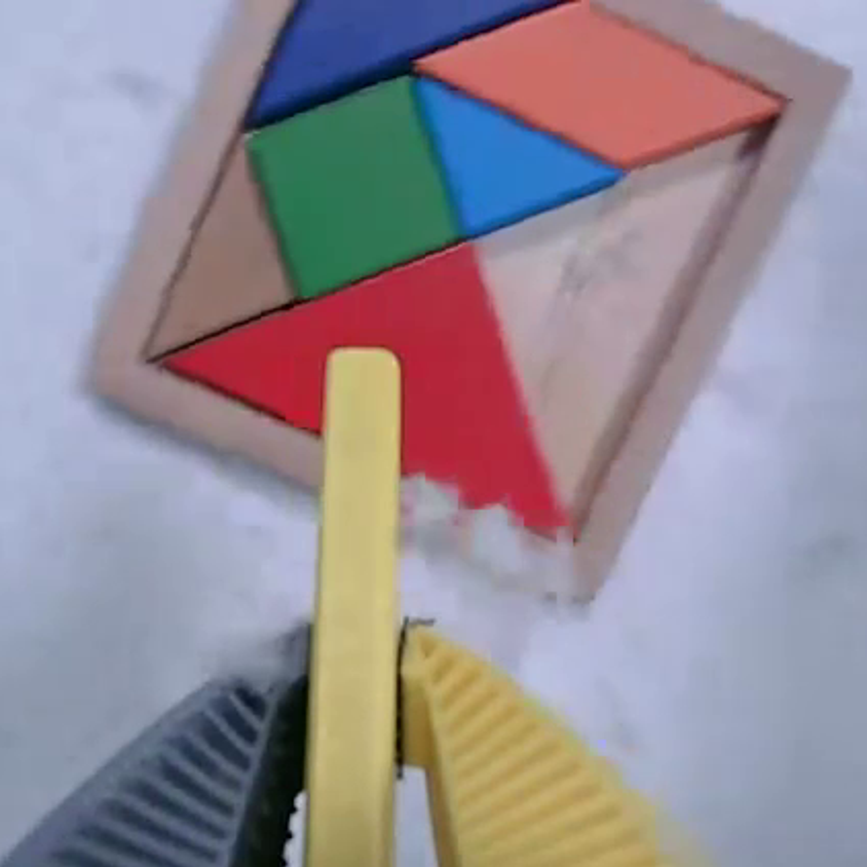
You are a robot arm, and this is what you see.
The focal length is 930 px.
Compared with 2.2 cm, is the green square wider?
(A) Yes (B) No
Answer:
A
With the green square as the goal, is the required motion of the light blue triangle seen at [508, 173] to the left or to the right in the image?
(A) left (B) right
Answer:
A
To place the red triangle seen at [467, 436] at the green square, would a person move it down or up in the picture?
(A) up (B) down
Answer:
A
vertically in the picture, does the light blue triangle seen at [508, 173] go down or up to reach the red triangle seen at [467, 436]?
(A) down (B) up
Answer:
A
